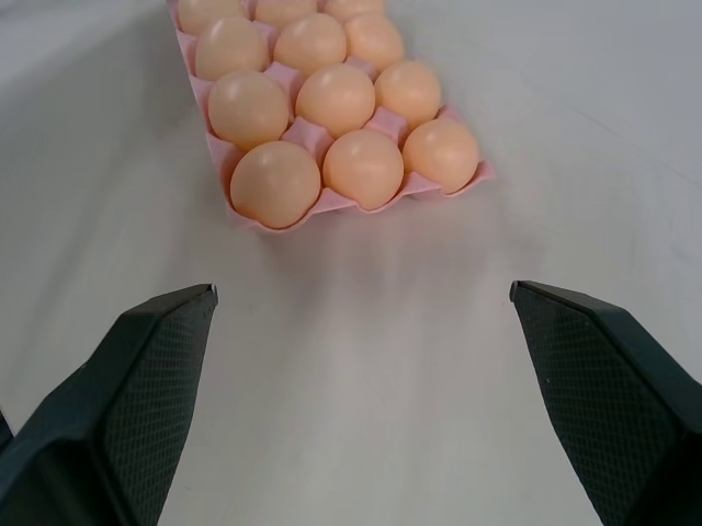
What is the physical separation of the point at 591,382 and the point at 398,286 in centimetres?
13.3

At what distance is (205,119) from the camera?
8.24 inches

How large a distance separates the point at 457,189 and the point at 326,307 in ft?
0.285

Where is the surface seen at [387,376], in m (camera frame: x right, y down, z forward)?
(0.017, 0.046, 0.174)

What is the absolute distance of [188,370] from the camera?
8.3 cm

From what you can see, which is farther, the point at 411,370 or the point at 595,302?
the point at 411,370

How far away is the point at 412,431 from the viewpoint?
16.1 centimetres

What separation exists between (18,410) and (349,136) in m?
0.170

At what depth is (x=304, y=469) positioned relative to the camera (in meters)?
0.147

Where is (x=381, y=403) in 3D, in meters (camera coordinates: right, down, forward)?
(0.014, 0.054, 0.167)

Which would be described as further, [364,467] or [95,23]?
[95,23]

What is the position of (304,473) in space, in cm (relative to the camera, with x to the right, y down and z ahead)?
(-1.4, 7.2, 14.6)

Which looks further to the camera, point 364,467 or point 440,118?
point 440,118

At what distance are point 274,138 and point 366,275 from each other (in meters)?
0.078

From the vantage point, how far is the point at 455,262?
214 millimetres

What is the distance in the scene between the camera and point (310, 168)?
0.617 ft

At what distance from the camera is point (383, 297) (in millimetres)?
199

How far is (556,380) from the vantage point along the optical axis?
0.083 m

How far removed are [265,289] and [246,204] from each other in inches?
1.54

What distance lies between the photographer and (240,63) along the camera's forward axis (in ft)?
0.731

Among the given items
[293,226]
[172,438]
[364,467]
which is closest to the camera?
[172,438]

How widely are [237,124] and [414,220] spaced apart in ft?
0.327

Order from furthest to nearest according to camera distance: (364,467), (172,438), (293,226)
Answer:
(293,226) → (364,467) → (172,438)
